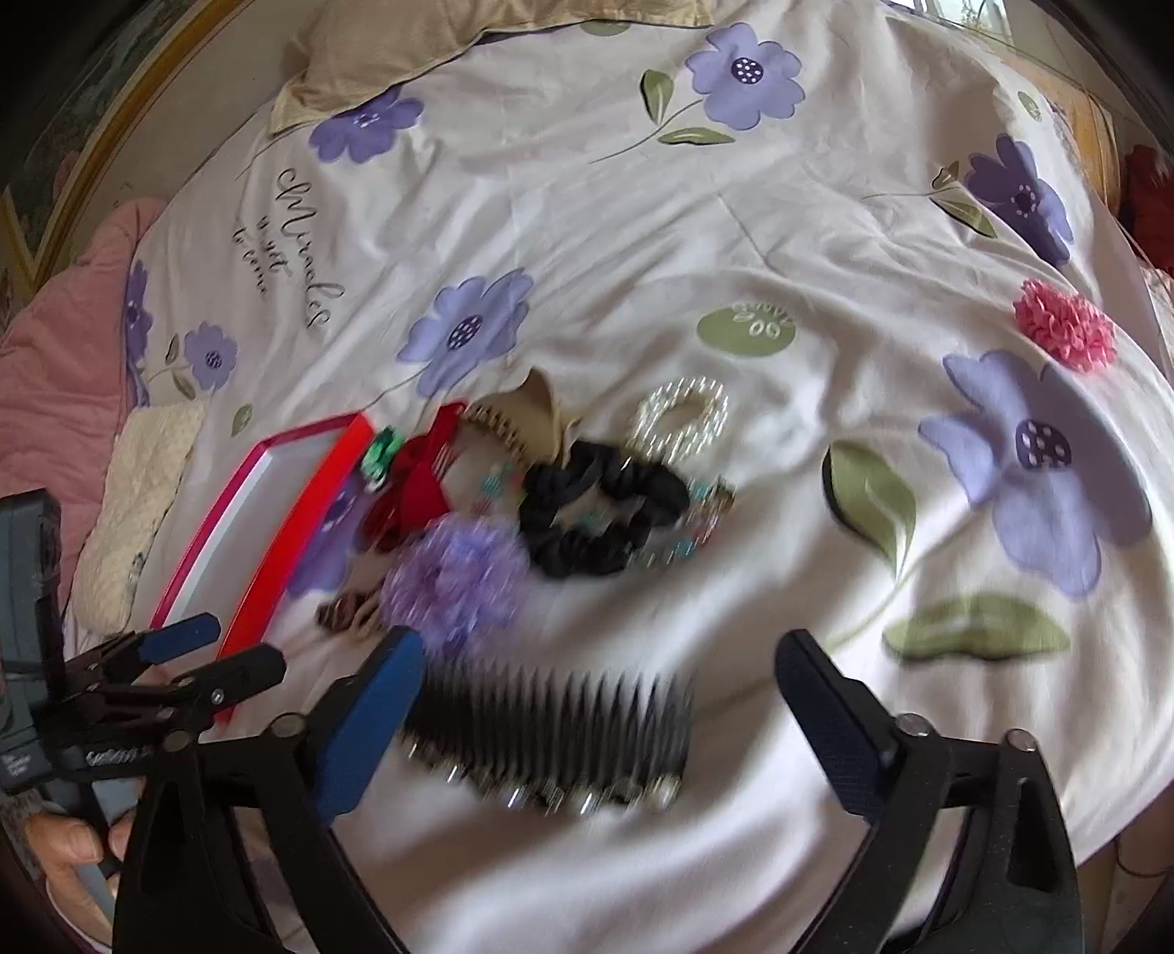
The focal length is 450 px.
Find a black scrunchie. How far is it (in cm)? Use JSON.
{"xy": [564, 555], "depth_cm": 20.3}
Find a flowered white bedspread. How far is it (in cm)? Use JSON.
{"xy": [805, 203], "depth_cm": 37.0}
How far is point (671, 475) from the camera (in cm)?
20.7
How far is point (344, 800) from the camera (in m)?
0.06
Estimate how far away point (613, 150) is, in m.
0.43
